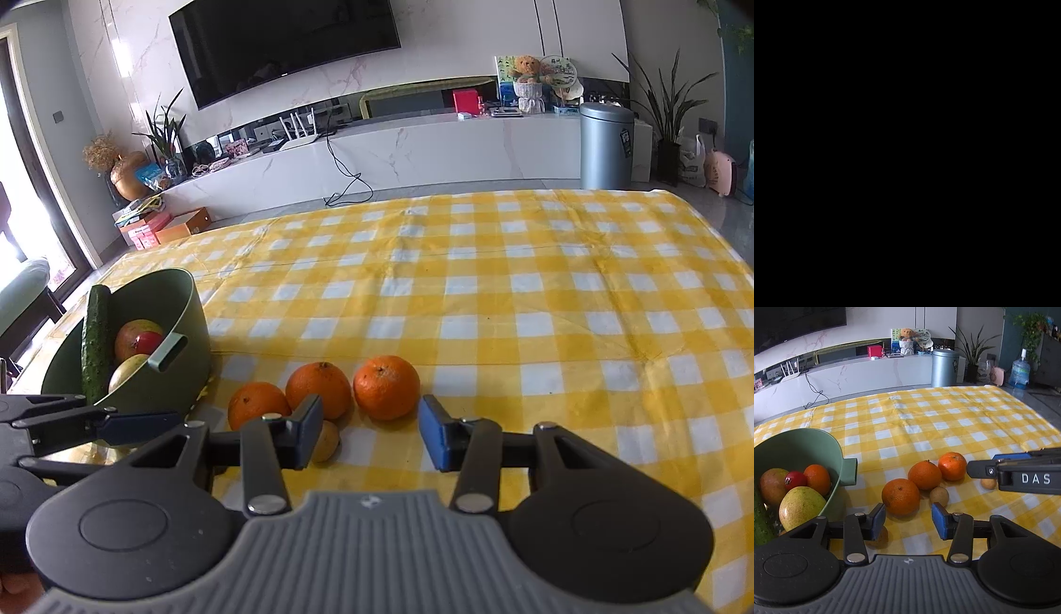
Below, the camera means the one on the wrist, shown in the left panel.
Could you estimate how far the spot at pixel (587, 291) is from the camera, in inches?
Close to 10.9 inches.
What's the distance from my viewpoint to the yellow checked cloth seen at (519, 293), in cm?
I'd say 29.7 centimetres.
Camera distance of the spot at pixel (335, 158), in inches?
It's about 62.8 inches away.
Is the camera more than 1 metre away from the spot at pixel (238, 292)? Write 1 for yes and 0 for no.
0
